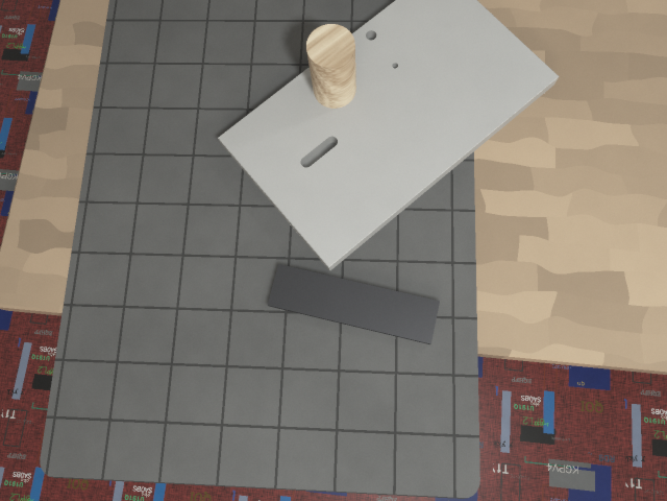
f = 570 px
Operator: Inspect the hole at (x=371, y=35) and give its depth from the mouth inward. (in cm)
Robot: 0.9cm
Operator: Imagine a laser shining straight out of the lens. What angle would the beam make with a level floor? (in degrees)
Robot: 76°
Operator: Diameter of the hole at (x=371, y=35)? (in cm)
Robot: 0.8cm
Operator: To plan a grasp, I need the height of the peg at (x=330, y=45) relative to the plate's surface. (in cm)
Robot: 5.4cm
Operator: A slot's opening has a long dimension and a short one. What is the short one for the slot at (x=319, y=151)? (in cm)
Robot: 0.8cm
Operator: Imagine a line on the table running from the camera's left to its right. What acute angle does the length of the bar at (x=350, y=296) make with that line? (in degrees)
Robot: 14°
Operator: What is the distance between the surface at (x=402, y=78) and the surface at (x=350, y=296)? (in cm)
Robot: 16.4cm
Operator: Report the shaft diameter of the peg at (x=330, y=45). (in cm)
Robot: 3.1cm
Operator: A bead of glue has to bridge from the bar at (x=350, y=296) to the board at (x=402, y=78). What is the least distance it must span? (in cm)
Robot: 0.4cm
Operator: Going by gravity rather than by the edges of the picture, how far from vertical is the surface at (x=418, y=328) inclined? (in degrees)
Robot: 90°
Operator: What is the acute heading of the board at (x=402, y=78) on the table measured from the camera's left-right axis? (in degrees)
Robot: 40°
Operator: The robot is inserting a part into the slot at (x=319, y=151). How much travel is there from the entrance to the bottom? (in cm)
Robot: 1.1cm
